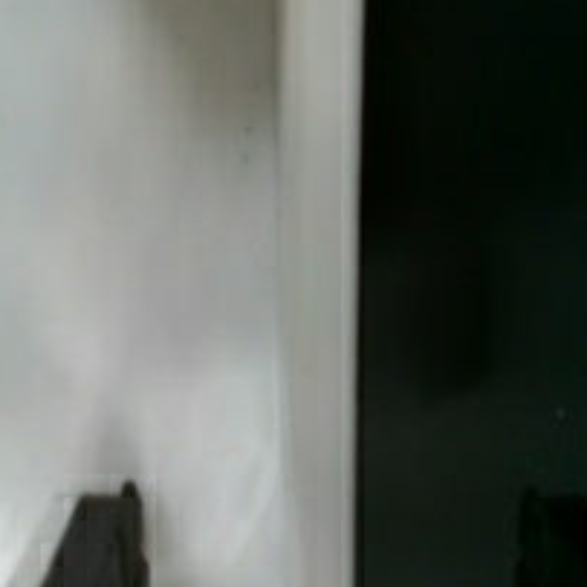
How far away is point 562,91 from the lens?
0.090m

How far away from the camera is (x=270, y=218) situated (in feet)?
0.266

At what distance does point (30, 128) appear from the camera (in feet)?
0.237

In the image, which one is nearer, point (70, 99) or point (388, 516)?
point (70, 99)

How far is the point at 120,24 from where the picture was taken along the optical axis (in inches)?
2.79

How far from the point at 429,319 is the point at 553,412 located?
0.117 feet

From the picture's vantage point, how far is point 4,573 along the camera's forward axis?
87 mm

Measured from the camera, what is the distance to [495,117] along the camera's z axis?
8.9 centimetres

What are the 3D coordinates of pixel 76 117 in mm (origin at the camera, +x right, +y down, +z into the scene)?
(-34, -16, 73)

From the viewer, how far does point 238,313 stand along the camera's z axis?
0.275 feet

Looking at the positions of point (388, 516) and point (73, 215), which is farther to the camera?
point (388, 516)

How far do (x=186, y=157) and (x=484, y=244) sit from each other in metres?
0.060

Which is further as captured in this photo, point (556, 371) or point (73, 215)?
point (556, 371)

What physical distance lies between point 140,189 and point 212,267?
0.014 m

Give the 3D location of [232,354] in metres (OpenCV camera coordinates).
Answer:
(-0.011, 0.006, 0.085)

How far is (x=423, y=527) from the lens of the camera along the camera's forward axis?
0.346 feet

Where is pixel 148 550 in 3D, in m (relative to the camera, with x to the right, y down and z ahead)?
(-0.028, 0.028, 0.091)

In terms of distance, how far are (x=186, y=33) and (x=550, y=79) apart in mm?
69

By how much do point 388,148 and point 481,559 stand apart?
63mm

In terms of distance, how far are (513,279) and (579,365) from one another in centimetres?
2.3

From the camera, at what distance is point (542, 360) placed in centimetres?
10.2
